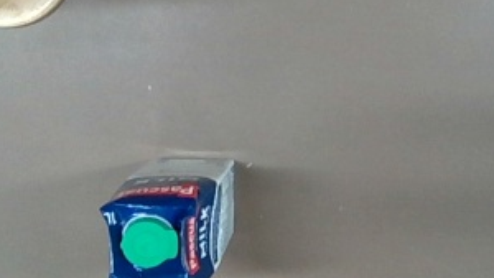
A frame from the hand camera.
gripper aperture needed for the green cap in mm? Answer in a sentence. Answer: To grasp the green cap, the gripper must open about 35 mm.
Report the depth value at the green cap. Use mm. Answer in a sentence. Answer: The camera sees the green cap at a depth of 399 mm.
